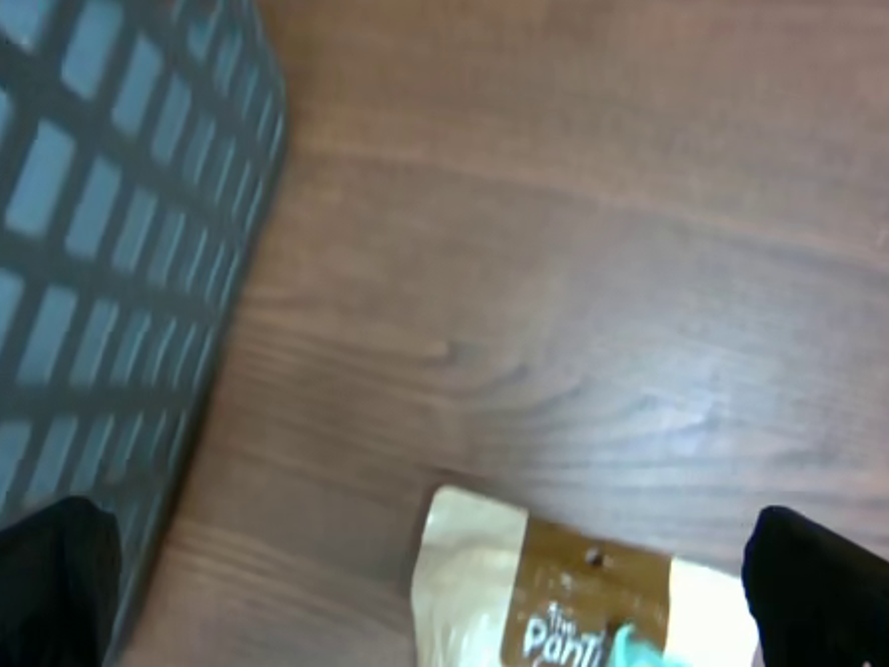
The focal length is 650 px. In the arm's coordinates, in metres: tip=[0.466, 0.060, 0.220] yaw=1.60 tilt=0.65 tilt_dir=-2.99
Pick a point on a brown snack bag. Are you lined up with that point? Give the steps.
Brown snack bag: pixel (572, 588)
Going straight down, the gripper lands at: (461, 465)
Gap right in the picture ≈ 0.050 m
Gap up in the picture ≈ -0.050 m
Picture right, in the arm's axes = (cos(yaw), sin(yaw)) = (cos(1.60), sin(1.60)) = (-0.029, 1.000)
Picture up, in the arm's axes = (-sin(yaw), cos(yaw)) = (-1.000, -0.029)
Move = gap right * picture right + gap up * picture up = 0.050 * (-0.029, 1.000) + (-0.050) * (-1.000, -0.029) = (0.049, 0.051) m
Target = tip + move = (0.466, 0.060) + (0.049, 0.051) = (0.515, 0.111) m
Distance to move = sqrt(0.049^2 + 0.051^2) = 0.071 m
Lined up (within 0.02 m)? 0.071 >= 0.02, so no
